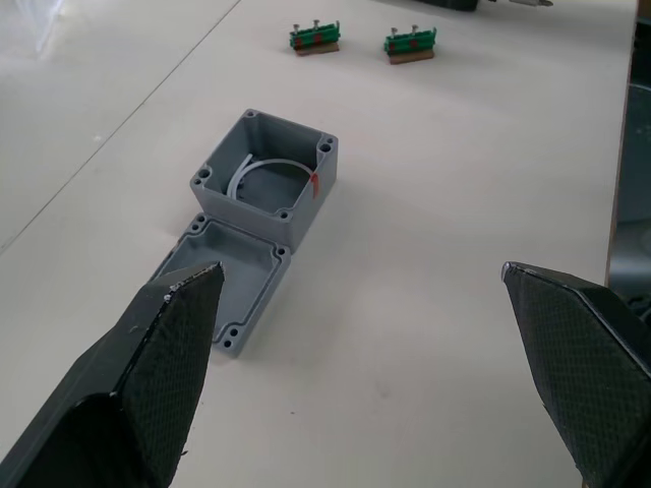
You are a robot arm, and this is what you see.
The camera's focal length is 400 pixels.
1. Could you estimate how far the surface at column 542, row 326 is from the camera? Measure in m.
0.085 m.
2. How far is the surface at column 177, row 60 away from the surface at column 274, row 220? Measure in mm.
252 mm or so.
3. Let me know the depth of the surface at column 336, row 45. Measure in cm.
38.7 cm, roughly.
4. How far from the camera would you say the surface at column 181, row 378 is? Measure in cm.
The depth is 7.3 cm.
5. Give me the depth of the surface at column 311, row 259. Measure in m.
It's roughly 0.279 m from the lens.
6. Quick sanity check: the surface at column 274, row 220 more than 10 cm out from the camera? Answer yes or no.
Yes.
